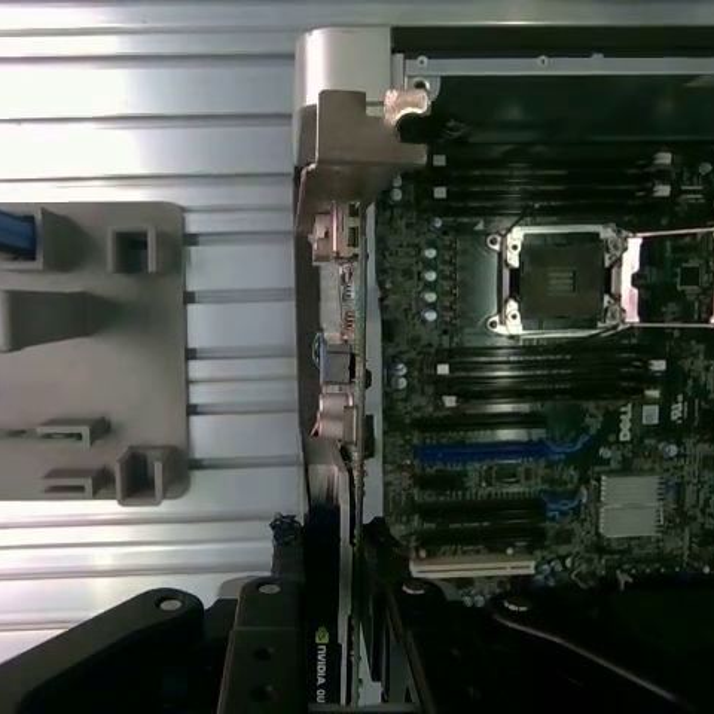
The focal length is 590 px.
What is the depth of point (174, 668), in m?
0.096
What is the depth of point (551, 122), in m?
0.342
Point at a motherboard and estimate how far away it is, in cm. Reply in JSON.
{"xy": [568, 286], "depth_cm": 39.7}
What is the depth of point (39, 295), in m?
0.306
